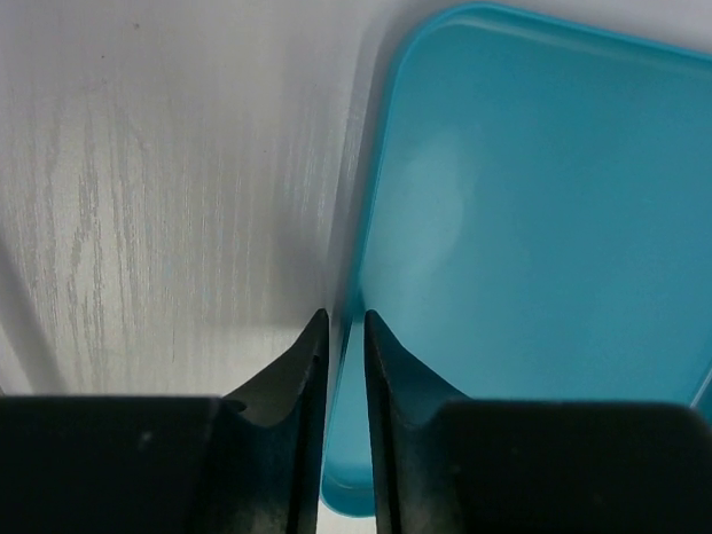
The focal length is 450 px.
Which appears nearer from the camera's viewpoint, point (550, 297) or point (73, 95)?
point (73, 95)

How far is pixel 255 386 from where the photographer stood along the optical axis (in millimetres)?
86

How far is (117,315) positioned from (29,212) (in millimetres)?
37

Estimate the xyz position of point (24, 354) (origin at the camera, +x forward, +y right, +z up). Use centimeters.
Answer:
(13.5, -10.1, -2.7)

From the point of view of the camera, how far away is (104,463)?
3.1 cm

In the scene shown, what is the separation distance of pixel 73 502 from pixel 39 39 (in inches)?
4.54

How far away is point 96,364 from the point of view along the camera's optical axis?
0.142m

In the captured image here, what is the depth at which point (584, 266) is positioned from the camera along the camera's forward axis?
0.548 feet

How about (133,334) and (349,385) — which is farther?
(349,385)

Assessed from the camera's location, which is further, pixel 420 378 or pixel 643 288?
pixel 643 288

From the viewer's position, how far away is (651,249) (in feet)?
0.560

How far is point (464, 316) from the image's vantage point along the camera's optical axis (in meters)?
0.164

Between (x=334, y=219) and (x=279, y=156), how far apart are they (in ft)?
0.083

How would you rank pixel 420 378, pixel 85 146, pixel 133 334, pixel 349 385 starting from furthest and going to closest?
pixel 349 385 > pixel 133 334 > pixel 85 146 > pixel 420 378

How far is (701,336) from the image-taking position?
198 mm

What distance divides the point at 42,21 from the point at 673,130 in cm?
18.6

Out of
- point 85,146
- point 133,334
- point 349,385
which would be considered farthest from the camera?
point 349,385

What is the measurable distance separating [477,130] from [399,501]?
10.7cm

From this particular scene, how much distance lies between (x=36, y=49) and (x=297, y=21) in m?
0.062

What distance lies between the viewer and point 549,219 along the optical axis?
15.4 cm

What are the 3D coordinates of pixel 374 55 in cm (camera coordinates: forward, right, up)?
(12.1, 0.5, 5.7)

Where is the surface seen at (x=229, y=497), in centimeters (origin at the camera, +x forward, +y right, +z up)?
(4.1, -1.2, -2.1)

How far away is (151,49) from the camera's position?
110 millimetres
